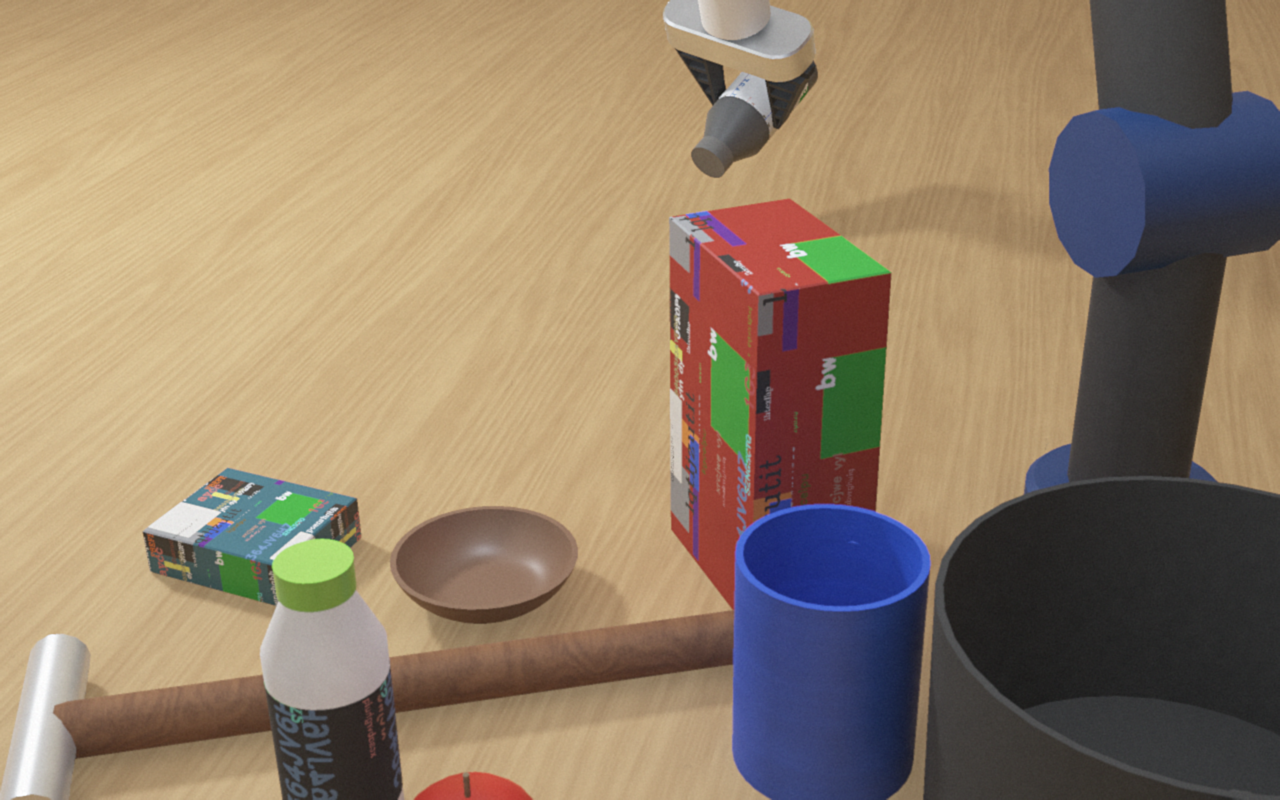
Prompt: i need the depth for the bowl at pixel (484,563)
[cm]
Response: 81.0 centimetres

Prompt: Depth to the box at pixel (245,531), please. [cm]
Response: 79.9 centimetres

Prompt: What's the range from the camera to the mug at pixel (828,662) (cm)?
Response: 61.4 centimetres

Prompt: Distance of the surface at (865,647) from the lens (cm)?
Response: 61.1 centimetres

